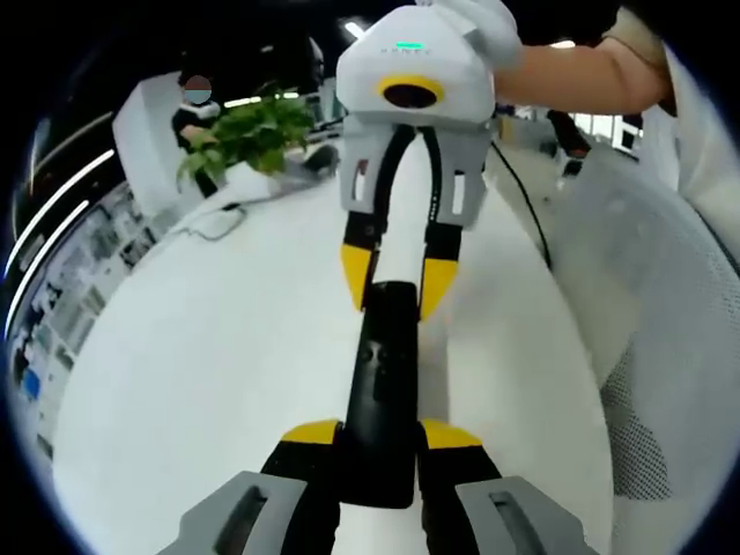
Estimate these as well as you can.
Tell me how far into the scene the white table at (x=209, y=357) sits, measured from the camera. 22 cm.
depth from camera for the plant 41 cm.
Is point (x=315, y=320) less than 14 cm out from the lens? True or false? False.
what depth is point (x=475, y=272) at 26 cm.
